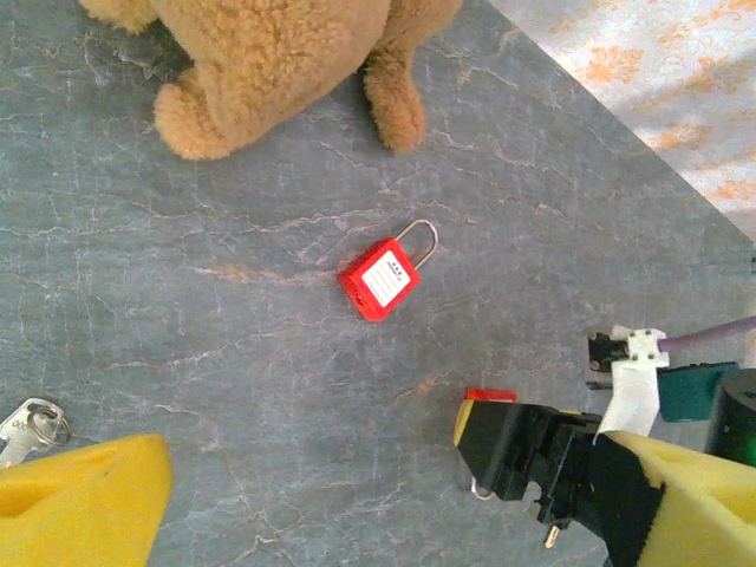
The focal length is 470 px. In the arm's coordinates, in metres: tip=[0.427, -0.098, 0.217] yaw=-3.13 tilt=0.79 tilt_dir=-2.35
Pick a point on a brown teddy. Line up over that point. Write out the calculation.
Brown teddy: pixel (273, 59)
Going straight down, the gripper lands at: (173, 371)
Error right in the image ≈ 0.015 m
Error up in the image ≈ 0.133 m
Image right, in the arm's axes = (cos(yaw), sin(yaw)) = (cos(-3.13), sin(-3.13)) = (-1.000, -0.012)
Image up, in the arm's axes = (-sin(yaw), cos(yaw)) = (0.012, -1.000)
Move = error right · image right + error up · image up = 0.015 · (-1.000, -0.012) + 0.133 · (0.012, -1.000) = (-0.013, -0.133) m
Goal = tip + move = (0.427, -0.098) + (-0.013, -0.133) = (0.414, -0.231) m
Length of the move = √((-0.013)² + (-0.133)²) = 0.134 m
Lined up already (within 0.02 m)? 0.134 ≥ 0.02, so no
